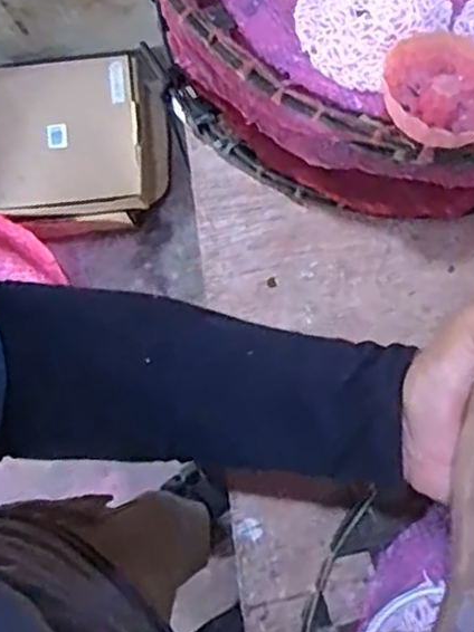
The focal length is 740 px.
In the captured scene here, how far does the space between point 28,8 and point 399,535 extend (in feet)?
3.283

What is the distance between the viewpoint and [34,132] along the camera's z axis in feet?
4.038

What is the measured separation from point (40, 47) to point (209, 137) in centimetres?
86.7

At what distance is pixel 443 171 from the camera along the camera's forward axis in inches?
15.25

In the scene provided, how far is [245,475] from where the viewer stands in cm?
42.2

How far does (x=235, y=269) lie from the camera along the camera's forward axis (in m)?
0.447

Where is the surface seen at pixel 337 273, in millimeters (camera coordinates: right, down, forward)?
(60, -27, 439)

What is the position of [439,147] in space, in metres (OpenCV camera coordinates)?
(0.094, -0.078, 0.329)

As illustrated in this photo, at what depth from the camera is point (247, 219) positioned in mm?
450

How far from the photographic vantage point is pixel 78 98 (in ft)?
3.963

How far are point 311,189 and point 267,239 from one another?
0.040 metres

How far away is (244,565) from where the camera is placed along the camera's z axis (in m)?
0.414

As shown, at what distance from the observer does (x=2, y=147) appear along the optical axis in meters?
1.255

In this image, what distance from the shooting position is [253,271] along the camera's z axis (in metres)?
0.446

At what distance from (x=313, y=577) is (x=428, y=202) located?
21.2cm

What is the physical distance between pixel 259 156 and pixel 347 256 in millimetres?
81

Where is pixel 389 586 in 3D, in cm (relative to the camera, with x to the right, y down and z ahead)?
(8.0, 13.5, 40.3)
